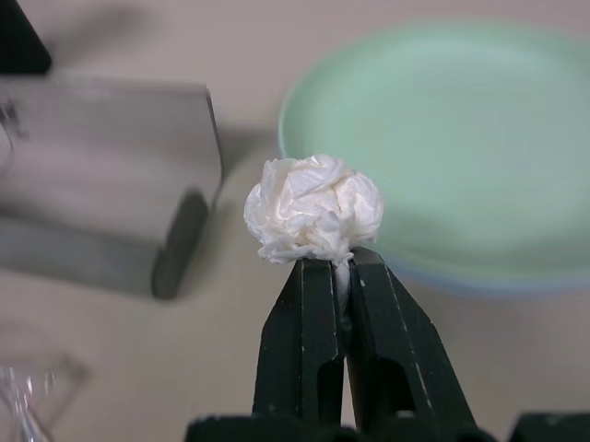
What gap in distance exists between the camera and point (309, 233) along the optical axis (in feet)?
0.274

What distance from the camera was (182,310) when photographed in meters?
0.164

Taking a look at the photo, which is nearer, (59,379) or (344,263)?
(344,263)

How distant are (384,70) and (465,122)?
0.056m

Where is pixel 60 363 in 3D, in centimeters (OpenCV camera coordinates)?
(-10.0, 6.2, 15.7)

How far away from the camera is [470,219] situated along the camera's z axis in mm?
162

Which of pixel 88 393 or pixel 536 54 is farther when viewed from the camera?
pixel 536 54

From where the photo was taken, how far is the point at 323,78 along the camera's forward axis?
20.0 centimetres

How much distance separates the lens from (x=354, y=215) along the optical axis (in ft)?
0.293

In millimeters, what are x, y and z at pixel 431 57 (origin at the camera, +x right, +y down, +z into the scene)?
(86, -100, 221)

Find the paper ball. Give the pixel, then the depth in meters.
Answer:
[312, 209], 0.084 meters

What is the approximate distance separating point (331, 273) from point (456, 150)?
145 millimetres

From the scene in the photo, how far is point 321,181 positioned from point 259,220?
1.8 centimetres

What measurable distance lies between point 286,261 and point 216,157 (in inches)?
5.17

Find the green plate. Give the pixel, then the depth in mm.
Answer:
(460, 138), 195 mm

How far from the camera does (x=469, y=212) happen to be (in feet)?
0.542

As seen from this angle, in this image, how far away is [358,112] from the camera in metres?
0.207

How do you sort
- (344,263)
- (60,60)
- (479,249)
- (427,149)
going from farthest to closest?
(60,60) → (427,149) → (479,249) → (344,263)

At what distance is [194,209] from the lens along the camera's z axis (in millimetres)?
179
